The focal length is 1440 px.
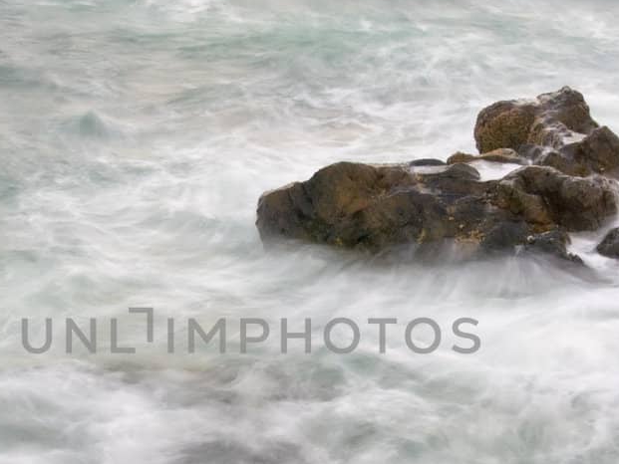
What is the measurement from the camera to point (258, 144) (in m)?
11.1

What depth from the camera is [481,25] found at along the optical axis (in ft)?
47.3

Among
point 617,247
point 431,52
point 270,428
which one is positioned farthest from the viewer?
point 431,52

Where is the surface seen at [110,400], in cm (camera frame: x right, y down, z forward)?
(-102, 86, 726)

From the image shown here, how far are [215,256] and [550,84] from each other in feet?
14.6

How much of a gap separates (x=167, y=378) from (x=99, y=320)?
0.95 meters

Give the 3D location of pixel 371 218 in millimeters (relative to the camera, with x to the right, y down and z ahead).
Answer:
(376, -80, 8833)

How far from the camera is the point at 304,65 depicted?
42.6ft

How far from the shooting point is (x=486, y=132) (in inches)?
396

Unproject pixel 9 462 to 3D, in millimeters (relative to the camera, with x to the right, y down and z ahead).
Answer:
(-1411, 1083, 6644)

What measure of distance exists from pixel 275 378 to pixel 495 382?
1.15 metres

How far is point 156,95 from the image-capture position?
1234 cm

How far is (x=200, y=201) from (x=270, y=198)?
976mm

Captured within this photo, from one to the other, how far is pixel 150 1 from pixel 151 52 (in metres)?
1.96

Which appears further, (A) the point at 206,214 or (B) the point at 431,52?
(B) the point at 431,52

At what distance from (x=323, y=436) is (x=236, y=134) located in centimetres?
476

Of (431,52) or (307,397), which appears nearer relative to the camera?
(307,397)

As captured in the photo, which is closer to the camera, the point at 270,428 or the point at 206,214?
the point at 270,428

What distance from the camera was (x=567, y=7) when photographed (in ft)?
49.7

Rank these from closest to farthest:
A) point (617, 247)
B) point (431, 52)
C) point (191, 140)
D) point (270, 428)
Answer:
1. point (270, 428)
2. point (617, 247)
3. point (191, 140)
4. point (431, 52)

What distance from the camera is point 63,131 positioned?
11.4 metres

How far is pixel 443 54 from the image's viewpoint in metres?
13.3

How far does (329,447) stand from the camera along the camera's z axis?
686 cm
